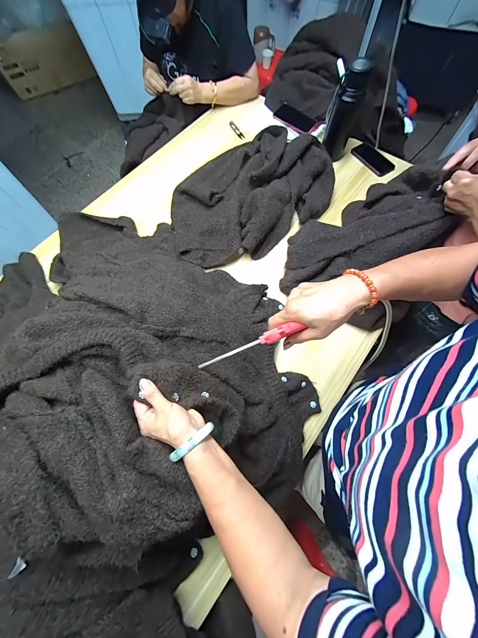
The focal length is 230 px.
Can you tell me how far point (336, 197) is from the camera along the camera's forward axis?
75.4 cm

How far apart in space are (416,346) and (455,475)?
0.777 meters

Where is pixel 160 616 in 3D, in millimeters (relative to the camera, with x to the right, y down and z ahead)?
(-135, 508, 392)

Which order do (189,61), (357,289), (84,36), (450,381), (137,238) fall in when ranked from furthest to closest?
(84,36) → (189,61) → (137,238) → (357,289) → (450,381)

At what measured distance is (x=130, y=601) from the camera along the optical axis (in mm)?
390

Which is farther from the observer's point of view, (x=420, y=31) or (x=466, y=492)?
(x=420, y=31)

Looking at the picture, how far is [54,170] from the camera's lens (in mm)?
1734

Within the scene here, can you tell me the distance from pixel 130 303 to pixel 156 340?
95mm

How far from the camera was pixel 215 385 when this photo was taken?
16.87 inches

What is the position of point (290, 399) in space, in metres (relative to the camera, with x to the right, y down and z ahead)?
(0.125, 0.196, 0.558)

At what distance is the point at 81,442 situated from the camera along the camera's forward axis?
1.096ft

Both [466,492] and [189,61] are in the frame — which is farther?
[189,61]

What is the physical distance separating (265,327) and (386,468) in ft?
1.164

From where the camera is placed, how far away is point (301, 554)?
278mm

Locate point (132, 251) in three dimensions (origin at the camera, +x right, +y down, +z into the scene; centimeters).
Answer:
(-30.1, -19.1, 64.6)

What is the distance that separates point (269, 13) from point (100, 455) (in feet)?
7.472

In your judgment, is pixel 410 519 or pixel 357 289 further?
pixel 357 289

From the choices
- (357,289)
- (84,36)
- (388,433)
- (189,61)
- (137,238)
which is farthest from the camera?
(84,36)

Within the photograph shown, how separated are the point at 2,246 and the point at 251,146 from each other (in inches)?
50.65

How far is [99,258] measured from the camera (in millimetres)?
597

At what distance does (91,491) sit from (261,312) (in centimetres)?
46.3

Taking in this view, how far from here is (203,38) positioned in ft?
2.574

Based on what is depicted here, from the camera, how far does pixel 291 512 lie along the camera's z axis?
104.6 cm
